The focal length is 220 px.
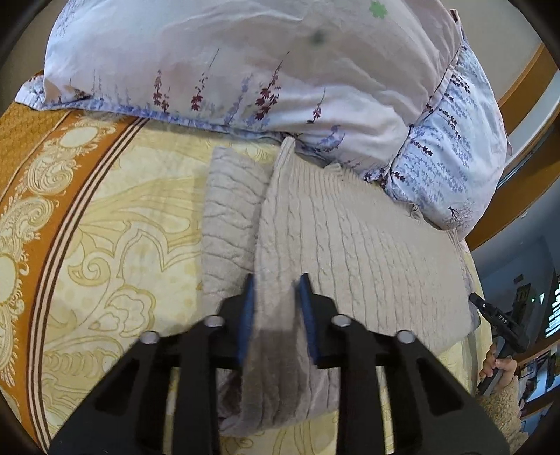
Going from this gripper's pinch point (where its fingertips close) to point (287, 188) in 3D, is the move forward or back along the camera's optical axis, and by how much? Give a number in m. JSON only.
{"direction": "forward", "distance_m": 0.051}

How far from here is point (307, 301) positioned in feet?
0.33

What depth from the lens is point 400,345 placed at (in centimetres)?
6.1

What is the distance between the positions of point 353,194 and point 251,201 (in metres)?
0.14

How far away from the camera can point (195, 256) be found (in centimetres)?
13.2

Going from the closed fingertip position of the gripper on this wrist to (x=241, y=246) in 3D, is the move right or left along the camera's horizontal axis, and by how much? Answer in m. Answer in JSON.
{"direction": "left", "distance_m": 0.023}

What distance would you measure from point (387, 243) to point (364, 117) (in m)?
0.15

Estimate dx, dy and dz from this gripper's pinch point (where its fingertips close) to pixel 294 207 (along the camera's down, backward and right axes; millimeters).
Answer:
(-52, -43, 13)

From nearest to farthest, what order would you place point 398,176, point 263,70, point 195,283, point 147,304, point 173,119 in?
point 147,304
point 195,283
point 263,70
point 173,119
point 398,176

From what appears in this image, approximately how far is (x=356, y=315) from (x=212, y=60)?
228 mm

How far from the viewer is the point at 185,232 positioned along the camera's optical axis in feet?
0.45

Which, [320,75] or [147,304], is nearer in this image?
[147,304]

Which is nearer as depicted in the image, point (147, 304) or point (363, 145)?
point (147, 304)

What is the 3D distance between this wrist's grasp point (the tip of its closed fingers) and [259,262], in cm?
2.0

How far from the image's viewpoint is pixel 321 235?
168 millimetres

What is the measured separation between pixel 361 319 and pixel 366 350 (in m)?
0.09

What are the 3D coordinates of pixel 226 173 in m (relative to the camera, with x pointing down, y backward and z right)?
(-0.039, -0.147, -0.037)

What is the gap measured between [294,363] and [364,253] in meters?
0.12

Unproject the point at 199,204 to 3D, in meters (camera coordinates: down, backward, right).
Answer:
(-0.019, -0.155, -0.060)

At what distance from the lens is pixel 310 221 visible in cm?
17.2

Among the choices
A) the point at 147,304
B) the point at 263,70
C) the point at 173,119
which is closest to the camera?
the point at 147,304

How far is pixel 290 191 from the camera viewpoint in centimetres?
18.5

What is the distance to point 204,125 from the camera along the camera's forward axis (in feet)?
0.65

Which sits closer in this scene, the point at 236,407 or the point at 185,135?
the point at 236,407

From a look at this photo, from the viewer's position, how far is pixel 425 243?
0.27 meters

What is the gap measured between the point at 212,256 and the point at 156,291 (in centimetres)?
4.1

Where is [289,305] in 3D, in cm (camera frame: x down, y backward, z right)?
(4.4, -11.8, 0.6)
